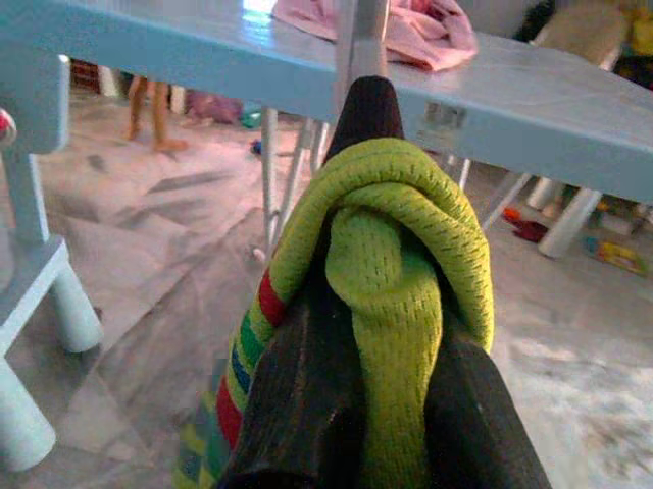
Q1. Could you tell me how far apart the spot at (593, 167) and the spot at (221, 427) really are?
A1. 13 inches.

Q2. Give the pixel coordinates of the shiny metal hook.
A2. No shiny metal hook in view.

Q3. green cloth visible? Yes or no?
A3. Yes.

